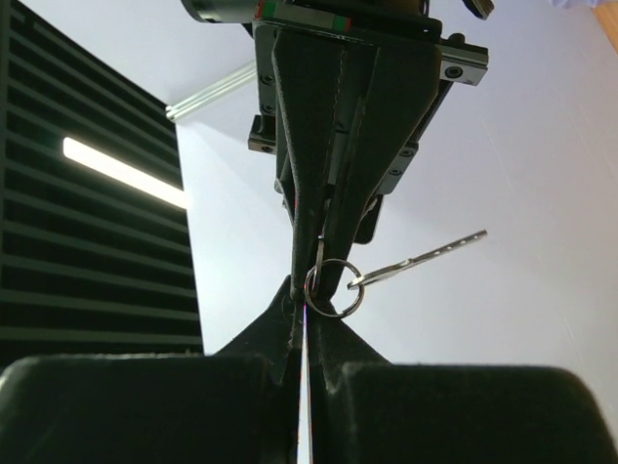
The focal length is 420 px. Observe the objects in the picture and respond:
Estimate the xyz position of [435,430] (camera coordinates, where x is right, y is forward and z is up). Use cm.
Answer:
(1.0, 3.1, -1.5)

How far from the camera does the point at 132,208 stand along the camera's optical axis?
7.689 feet

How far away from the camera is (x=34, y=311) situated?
1693mm

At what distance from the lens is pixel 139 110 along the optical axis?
2.70 metres

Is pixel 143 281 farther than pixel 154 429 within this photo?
Yes

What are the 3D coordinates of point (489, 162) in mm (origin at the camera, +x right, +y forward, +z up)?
(329, 765, 126)

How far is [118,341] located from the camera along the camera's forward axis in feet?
6.55

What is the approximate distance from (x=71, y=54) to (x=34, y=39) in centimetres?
20.0

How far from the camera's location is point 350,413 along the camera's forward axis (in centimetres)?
3.6

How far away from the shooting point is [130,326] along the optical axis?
2075mm

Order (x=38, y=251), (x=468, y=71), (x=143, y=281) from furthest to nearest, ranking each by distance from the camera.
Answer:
(x=143, y=281) > (x=38, y=251) > (x=468, y=71)

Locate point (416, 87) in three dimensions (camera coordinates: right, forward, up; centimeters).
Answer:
(3.2, 12.7, 4.3)

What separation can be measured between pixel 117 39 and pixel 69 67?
71.19 inches

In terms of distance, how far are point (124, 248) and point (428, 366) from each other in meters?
2.38

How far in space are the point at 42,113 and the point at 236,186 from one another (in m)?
1.68

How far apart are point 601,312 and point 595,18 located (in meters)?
0.52

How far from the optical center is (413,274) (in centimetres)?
77.2

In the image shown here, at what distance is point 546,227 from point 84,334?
1867mm

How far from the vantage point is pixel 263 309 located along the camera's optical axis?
2.888ft

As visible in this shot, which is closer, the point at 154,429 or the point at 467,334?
the point at 154,429

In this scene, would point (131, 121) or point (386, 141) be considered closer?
point (386, 141)

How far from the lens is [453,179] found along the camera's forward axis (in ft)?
2.57

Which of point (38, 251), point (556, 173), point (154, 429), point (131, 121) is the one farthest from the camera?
point (131, 121)
